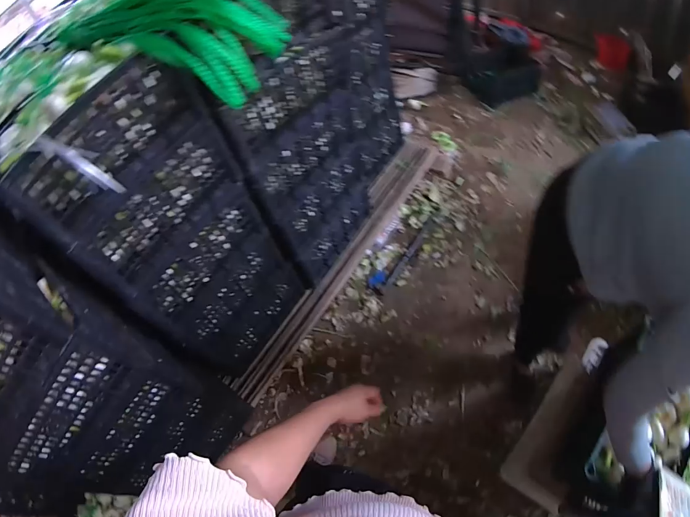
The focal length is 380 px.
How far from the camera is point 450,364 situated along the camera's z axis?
1.468 meters

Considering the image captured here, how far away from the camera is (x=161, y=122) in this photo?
70.2 centimetres

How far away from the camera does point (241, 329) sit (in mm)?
1324

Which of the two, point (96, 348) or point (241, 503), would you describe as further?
point (96, 348)

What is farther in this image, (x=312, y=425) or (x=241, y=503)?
(x=312, y=425)

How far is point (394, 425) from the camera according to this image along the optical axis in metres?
1.355

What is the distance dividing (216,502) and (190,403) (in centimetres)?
91.0

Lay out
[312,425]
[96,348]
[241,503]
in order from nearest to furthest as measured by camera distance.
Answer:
[241,503], [312,425], [96,348]

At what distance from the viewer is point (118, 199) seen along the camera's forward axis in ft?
2.273

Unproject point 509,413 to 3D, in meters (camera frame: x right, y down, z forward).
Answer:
(0.658, 0.594, 1.309)

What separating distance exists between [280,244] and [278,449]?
0.953 meters

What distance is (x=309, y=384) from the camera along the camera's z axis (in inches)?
60.16

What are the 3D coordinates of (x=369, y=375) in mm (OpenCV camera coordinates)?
(104, 474, 1501)

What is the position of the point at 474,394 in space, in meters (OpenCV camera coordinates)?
(0.521, 0.525, 1.381)

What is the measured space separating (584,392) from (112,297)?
1382 millimetres

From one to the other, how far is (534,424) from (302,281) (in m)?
1.026

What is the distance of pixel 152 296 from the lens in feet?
2.952

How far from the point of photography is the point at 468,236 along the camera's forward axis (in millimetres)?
1792

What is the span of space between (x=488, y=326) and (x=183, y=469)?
5.004 feet

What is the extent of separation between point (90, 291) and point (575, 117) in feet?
9.315

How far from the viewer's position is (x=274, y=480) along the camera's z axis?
0.347 meters

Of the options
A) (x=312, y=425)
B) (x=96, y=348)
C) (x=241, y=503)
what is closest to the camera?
(x=241, y=503)
